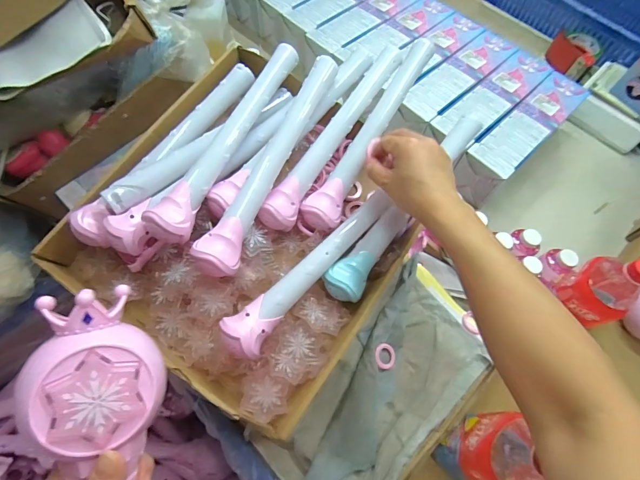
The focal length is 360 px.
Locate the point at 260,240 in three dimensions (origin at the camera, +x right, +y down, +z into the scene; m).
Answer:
(-0.074, 0.001, 0.447)

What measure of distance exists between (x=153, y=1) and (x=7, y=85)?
0.839 feet

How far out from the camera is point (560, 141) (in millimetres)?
825

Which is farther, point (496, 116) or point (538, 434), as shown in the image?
point (496, 116)

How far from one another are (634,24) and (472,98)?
0.794m

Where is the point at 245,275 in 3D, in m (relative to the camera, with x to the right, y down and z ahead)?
(-0.092, 0.044, 0.445)

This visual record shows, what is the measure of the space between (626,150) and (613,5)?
61.4 centimetres

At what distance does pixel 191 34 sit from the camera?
551 millimetres

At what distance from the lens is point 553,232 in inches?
28.85

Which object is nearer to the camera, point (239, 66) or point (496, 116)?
point (239, 66)

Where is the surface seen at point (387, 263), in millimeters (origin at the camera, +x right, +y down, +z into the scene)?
(86, 30, 461)

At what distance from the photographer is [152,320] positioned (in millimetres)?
447

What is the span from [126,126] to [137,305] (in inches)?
10.98

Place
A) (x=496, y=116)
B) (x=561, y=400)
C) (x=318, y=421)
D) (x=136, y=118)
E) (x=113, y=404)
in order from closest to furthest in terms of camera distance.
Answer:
(x=113, y=404) → (x=561, y=400) → (x=318, y=421) → (x=136, y=118) → (x=496, y=116)

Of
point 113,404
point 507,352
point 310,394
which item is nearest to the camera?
point 113,404

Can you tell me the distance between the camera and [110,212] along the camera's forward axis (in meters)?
0.425

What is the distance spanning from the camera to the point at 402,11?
861 millimetres

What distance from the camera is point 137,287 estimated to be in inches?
18.21

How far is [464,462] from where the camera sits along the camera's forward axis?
440 millimetres

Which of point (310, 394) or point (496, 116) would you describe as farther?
point (496, 116)

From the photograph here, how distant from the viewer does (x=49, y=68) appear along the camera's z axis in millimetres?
426

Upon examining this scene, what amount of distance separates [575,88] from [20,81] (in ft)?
3.168

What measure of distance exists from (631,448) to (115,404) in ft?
1.075
